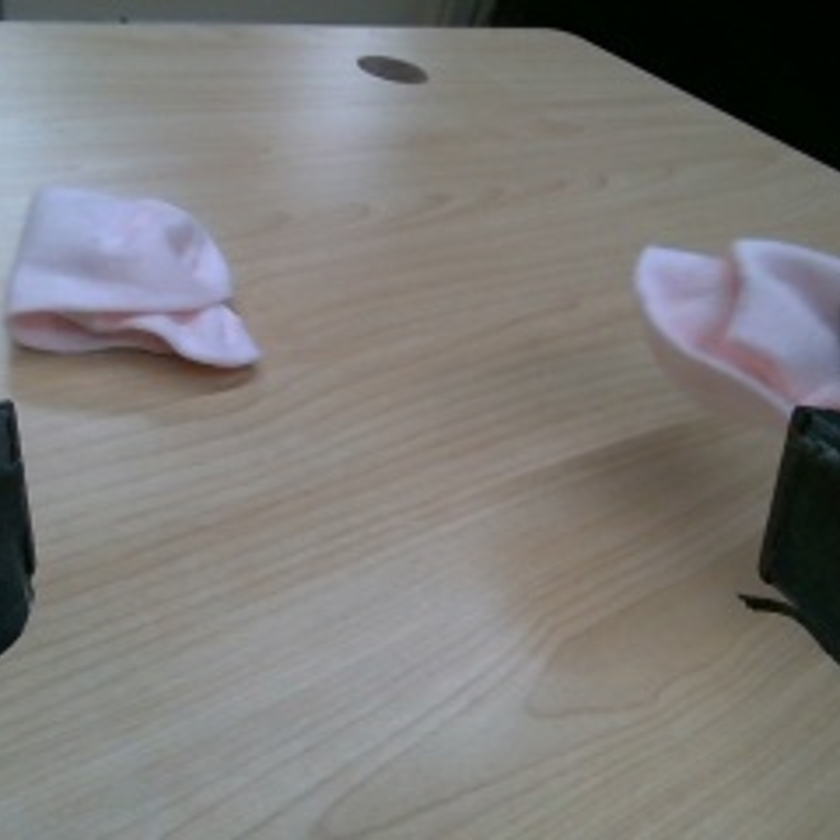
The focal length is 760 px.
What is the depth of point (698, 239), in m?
0.40
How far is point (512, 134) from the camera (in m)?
0.46
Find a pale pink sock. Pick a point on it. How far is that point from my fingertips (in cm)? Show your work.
Where the fingertips would meet: at (386, 433), depth ≈ 11.2 cm
Pale pink sock: at (120, 281), depth ≈ 23.7 cm
Ahead = object depth - fingertip depth = 23.7 - 11.2 = 12.5 cm
Right of the fingertips ≈ -7.2 cm
Down from the fingertips ≈ -4.5 cm
Straight-line distance = √(ahead² + right² + down²) = √(12.5² + (-7.2)² + (-4.5)²) = 15.1 cm
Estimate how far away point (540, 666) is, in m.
0.19
